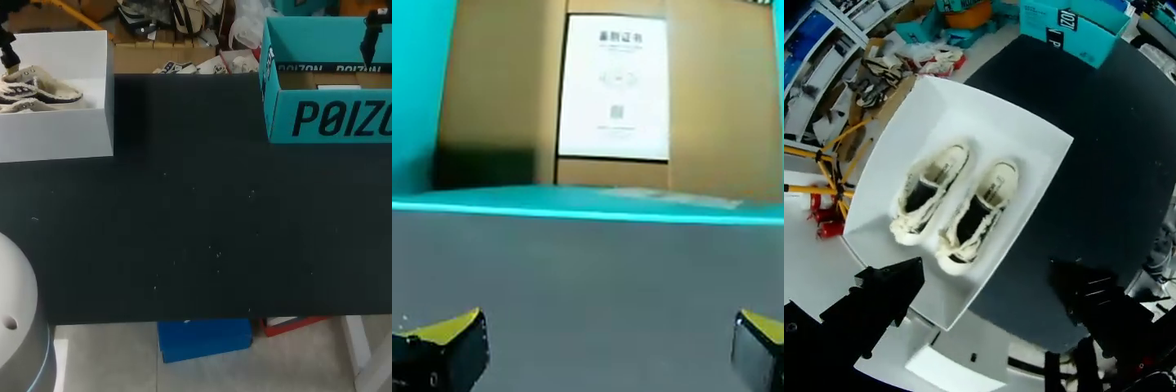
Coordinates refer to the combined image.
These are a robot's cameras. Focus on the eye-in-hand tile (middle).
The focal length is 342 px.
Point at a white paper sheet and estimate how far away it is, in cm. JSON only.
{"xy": [615, 84], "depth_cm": 35.0}
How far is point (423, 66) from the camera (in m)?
0.290
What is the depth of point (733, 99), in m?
0.349
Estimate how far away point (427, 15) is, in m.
0.279
